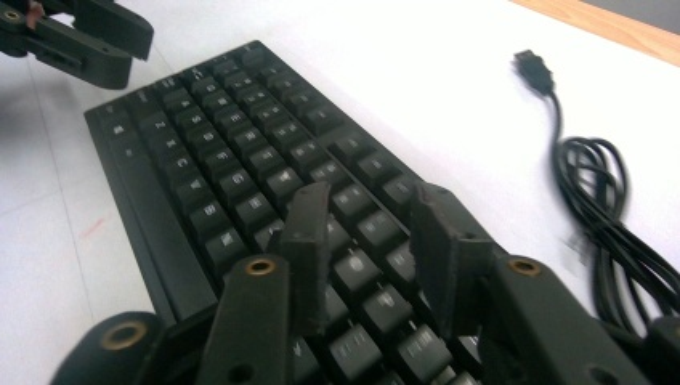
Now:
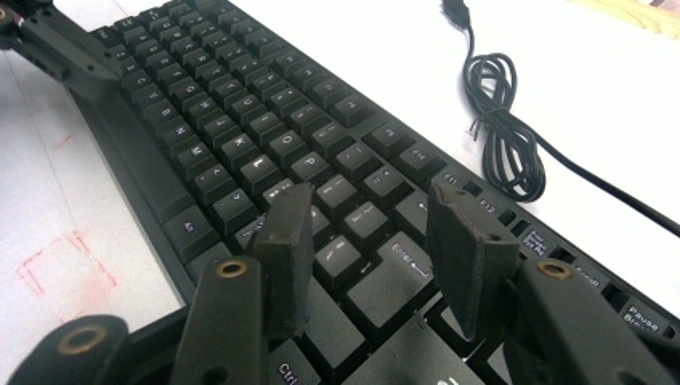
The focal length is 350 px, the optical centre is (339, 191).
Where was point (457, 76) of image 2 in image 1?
[542, 160]
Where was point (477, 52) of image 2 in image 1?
[568, 131]
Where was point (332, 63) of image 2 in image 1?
[395, 137]
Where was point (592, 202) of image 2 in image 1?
out of view
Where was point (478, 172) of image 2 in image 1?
[588, 306]
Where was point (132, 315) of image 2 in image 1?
out of view
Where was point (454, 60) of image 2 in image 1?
[538, 138]
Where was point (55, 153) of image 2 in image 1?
[83, 243]
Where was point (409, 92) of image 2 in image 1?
[489, 181]
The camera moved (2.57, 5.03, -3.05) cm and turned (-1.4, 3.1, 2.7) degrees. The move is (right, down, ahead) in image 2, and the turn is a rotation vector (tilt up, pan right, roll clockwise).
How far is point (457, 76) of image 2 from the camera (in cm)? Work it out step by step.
Same point in image 1: (542, 160)
Lens distortion: small
With the camera's turn undone = (542, 160) rotated by (1.4, -3.1, -2.7) degrees = (516, 144)
Shift in y = 144 - 76 = 68 px
Pixels from centre = 144 - 191 = -47 px
Depth = (focal length * move down - pixels from centre * move ahead) / shift = (350 * 5.03 - (-47) * (-3.05)) / 68 = (1760.5 - 143.35) / 68 = 1617.15 / 68 = 23.8 cm
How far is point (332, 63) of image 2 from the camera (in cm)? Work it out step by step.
Same point in image 1: (395, 137)
Lens distortion: small
With the camera's turn undone = (395, 137) rotated by (1.4, -3.1, -2.7) degrees = (373, 126)
Shift in y = 126 - 63 = 63 px
Pixels from centre = 126 - 191 = -65 px
Depth = (focal length * move down - pixels from centre * move ahead) / shift = (350 * 5.03 - (-65) * (-3.05)) / 63 = (1760.5 - 198.25) / 63 = 1562.25 / 63 = 24.8 cm
